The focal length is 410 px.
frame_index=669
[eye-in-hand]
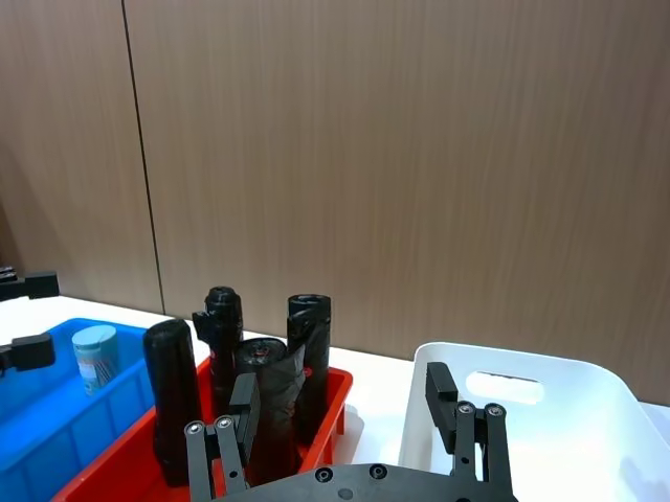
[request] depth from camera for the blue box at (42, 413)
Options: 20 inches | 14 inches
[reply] 20 inches
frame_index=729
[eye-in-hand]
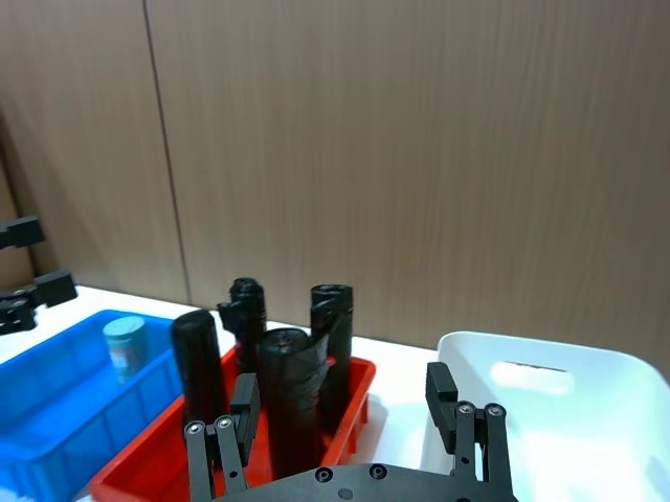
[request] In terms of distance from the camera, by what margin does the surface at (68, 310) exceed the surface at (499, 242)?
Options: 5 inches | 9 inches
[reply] 9 inches
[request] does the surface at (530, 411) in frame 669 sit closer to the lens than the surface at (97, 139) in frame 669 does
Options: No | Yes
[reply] Yes
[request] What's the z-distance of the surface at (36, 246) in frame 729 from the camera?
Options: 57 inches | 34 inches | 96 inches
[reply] 34 inches
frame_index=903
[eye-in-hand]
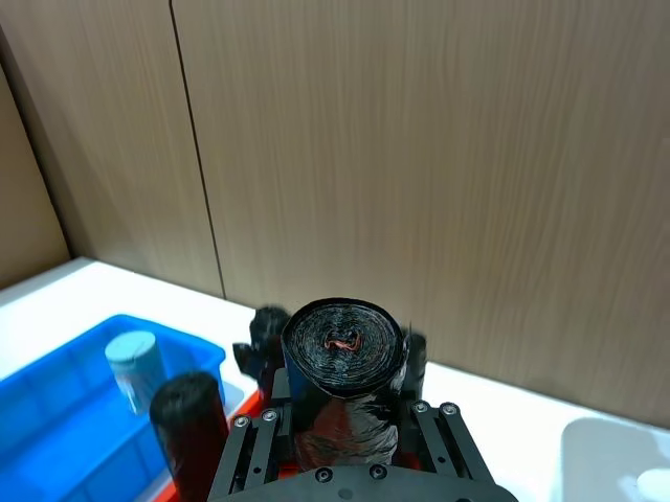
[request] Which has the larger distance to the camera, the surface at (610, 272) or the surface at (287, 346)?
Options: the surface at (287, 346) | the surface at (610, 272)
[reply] the surface at (610, 272)
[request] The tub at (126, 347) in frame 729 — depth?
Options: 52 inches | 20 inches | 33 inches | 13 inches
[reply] 20 inches
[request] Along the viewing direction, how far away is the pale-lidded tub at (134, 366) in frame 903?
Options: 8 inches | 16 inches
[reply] 16 inches
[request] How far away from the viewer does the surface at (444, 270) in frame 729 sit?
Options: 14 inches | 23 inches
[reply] 23 inches
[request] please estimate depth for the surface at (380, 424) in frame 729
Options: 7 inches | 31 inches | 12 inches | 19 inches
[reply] 19 inches
